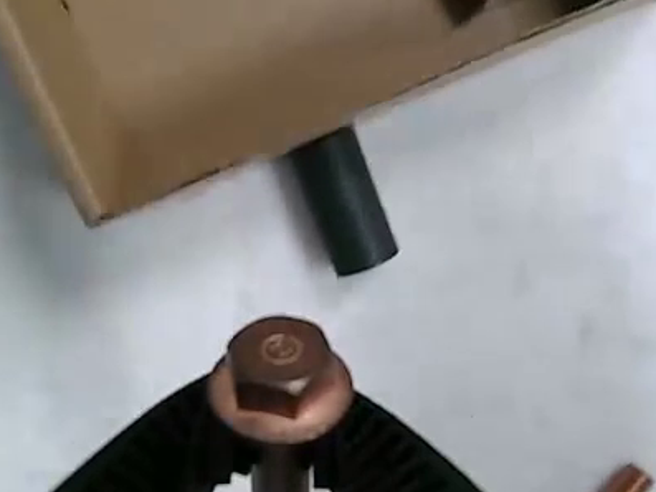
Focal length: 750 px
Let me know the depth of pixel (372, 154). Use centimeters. 19.1
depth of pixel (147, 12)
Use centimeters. 18.1
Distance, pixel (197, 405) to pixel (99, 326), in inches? 3.4
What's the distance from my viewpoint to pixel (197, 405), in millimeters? 118
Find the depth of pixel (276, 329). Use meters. 0.114
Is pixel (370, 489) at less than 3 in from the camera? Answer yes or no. No.
